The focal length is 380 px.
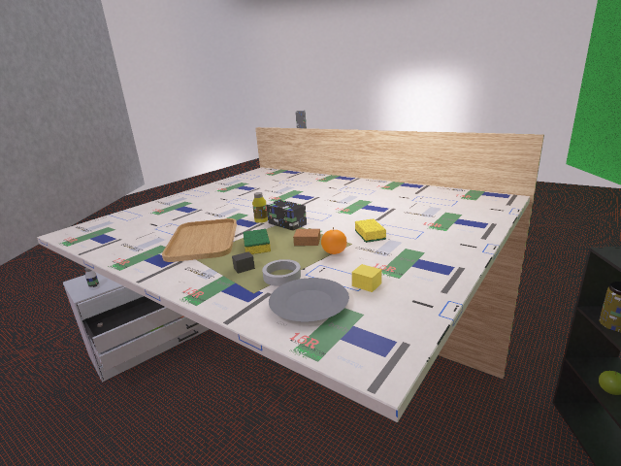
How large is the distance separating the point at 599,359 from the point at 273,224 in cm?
137.7

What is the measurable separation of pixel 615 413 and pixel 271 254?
4.128 feet

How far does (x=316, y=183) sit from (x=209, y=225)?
0.641 metres

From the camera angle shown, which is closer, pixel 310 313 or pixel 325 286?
pixel 310 313

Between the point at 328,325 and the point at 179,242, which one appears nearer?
the point at 328,325

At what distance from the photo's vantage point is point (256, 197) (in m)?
1.311

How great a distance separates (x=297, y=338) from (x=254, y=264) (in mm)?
349

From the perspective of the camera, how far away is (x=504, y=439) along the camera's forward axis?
57.45 inches

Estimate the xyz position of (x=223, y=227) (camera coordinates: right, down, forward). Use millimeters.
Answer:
(-301, -19, 1304)

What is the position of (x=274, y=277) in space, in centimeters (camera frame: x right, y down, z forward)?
(-8.8, 10.7, 90.8)

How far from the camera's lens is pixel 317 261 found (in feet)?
3.365

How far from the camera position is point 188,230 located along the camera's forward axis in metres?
1.299

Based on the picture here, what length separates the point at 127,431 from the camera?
160.6 centimetres

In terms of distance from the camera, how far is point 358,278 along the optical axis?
87.3 cm

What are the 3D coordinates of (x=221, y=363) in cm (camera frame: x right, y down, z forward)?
(-46.3, 68.0, 195.9)

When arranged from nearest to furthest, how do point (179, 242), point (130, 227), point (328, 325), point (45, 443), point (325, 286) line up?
point (328, 325), point (325, 286), point (179, 242), point (130, 227), point (45, 443)

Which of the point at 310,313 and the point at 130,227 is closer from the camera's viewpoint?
the point at 310,313

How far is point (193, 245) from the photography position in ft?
3.863

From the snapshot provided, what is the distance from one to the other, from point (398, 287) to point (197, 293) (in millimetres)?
479

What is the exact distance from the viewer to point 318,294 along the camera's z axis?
33.92 inches

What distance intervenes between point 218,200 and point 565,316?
200.4cm

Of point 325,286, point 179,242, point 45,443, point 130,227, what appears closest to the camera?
point 325,286

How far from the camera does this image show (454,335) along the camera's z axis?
5.952ft
